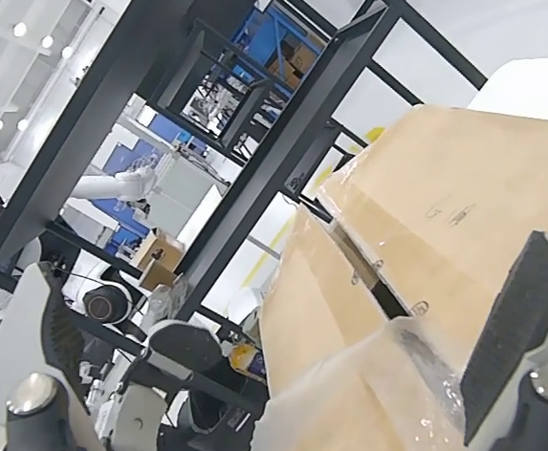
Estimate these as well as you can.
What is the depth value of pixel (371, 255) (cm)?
28.7cm

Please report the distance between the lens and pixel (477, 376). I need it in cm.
9.3cm

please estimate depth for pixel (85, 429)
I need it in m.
0.083m

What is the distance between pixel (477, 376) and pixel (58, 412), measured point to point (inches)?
3.1in

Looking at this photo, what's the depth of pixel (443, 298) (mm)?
202mm

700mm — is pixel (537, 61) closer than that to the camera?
yes

